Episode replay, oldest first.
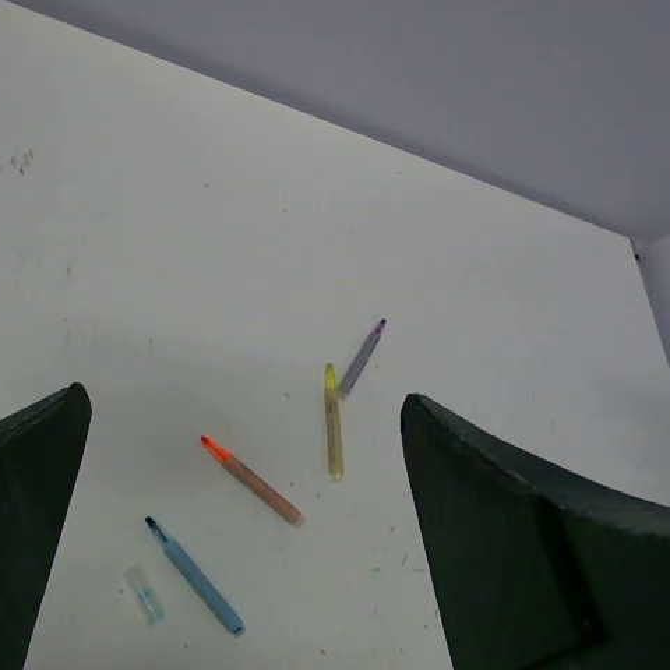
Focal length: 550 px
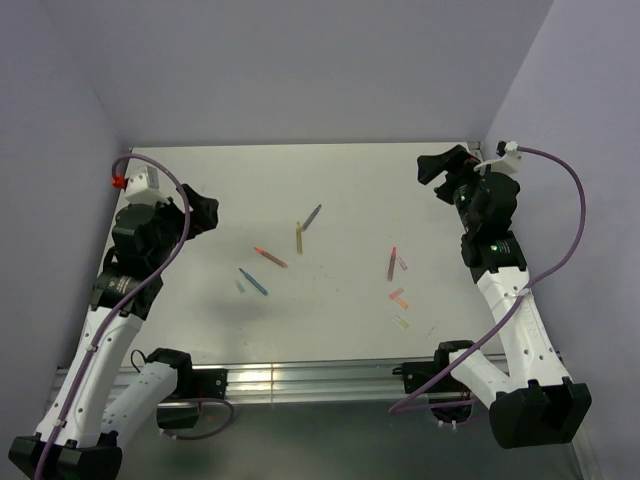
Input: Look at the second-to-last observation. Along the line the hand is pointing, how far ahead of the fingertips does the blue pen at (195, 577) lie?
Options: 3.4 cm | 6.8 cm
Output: 3.4 cm
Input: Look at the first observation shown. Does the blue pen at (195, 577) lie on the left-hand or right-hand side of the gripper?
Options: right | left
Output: left
